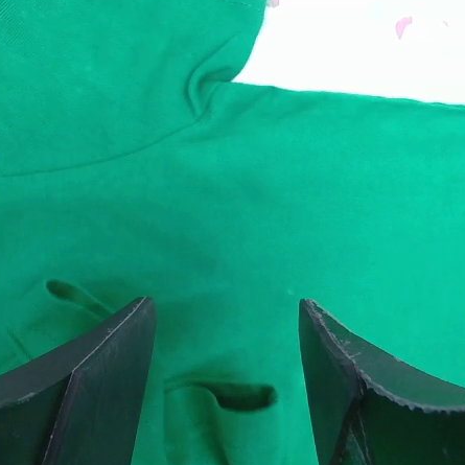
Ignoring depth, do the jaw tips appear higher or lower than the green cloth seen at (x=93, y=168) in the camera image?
lower
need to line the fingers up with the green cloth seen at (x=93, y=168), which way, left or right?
left
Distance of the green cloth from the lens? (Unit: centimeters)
16.7
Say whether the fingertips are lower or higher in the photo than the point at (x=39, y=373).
higher
